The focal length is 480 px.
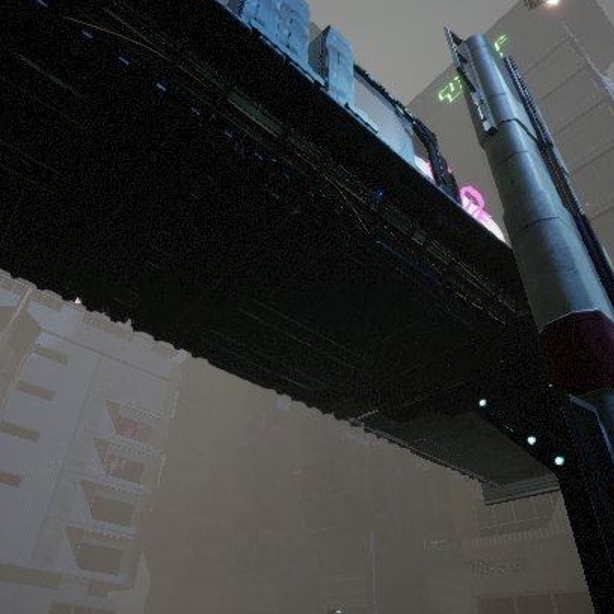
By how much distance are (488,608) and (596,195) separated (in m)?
33.7

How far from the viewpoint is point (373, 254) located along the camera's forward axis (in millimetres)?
7105

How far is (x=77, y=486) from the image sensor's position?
2435 inches

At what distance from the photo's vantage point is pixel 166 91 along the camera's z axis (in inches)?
211

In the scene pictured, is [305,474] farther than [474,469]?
Yes

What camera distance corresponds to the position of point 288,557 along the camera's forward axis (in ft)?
165

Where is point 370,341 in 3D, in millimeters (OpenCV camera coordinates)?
(1110, 638, 8730)

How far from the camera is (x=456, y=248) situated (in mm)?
7975

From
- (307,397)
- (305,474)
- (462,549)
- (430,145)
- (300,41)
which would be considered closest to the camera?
(300,41)

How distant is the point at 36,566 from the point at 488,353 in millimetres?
65807

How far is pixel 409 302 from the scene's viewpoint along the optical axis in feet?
25.7

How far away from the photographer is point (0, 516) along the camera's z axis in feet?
179

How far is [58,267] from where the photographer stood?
7.42 metres

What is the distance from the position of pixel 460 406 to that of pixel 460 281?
2125 mm

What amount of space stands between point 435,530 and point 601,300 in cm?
4133

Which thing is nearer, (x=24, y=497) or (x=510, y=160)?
(x=510, y=160)

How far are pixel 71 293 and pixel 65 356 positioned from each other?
69.6m

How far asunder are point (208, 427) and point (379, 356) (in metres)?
73.7

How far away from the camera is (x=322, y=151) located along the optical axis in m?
6.50

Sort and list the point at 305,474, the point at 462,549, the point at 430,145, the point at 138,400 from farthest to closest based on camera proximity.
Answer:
the point at 138,400 > the point at 305,474 > the point at 462,549 > the point at 430,145

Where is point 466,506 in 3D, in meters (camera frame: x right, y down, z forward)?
(13.44, 16.96, 41.41)

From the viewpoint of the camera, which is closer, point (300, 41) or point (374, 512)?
point (300, 41)

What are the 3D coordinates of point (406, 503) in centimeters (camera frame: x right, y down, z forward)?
(908, 1819, 4473)
